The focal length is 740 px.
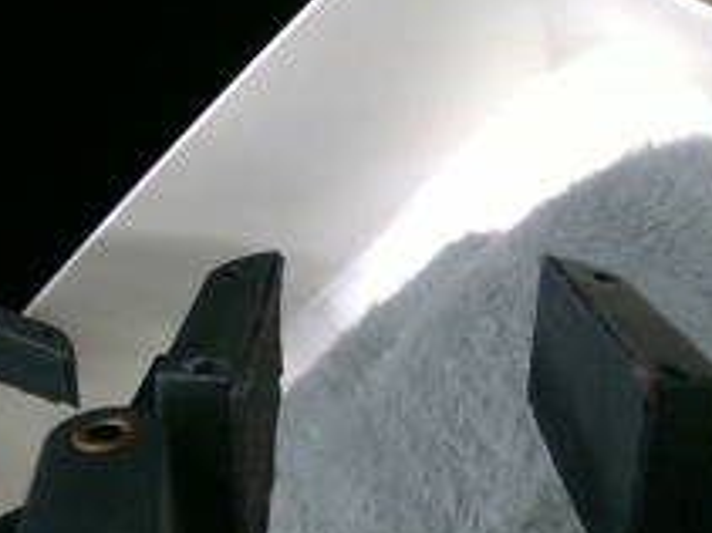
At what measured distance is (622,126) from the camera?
26.3 cm

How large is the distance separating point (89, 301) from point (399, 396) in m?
0.138

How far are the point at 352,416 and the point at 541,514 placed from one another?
56mm

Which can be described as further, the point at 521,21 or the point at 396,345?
the point at 521,21

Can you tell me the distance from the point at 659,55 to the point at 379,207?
114 millimetres

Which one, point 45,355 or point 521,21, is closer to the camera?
point 45,355

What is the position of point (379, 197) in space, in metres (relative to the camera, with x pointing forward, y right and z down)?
(0.291, 0.009, -0.028)

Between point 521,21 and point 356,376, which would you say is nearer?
point 356,376

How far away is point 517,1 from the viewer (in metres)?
0.255

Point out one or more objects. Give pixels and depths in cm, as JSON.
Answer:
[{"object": "bin", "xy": [433, 5], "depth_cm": 24.7}]

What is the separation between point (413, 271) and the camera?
11.71 inches

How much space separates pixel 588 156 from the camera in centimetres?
26.8

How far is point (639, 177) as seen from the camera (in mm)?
183

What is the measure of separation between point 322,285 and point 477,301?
12.8 centimetres

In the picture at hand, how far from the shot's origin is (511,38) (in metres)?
0.266

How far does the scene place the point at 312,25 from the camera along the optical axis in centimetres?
24.0

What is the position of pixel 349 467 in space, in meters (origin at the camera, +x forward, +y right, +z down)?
(0.193, -0.002, 0.052)

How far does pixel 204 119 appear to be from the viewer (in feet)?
0.816
